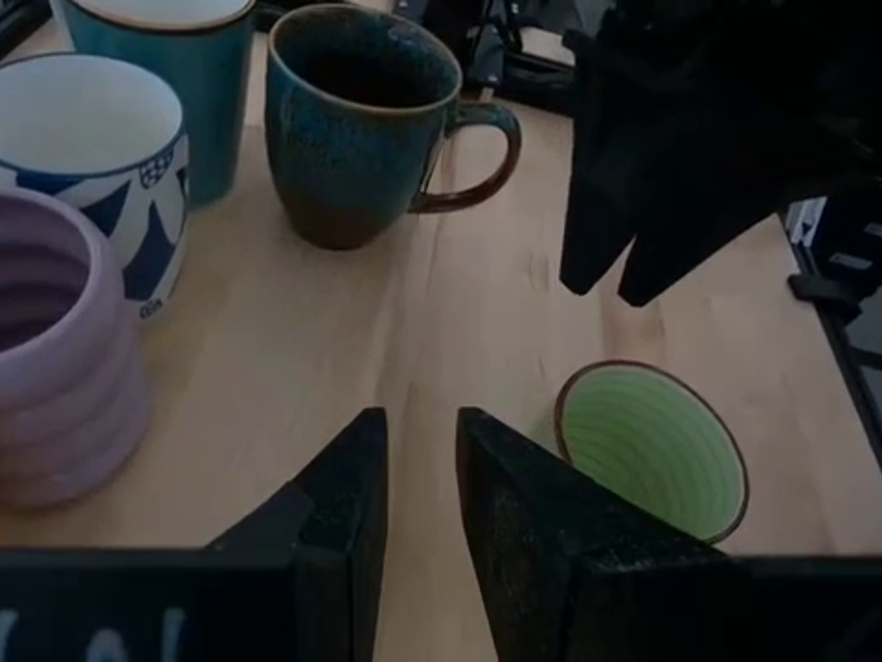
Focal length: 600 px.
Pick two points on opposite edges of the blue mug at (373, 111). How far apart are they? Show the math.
True size ≈ 10.9 cm
Edges: (266, 150), (461, 79)
Apparent size = sqrt((461 - 266)^2 + (150 - 79)^2) = 208 px
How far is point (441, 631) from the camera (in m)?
0.290
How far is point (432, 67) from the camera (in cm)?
30.9
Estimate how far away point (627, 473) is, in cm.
32.0
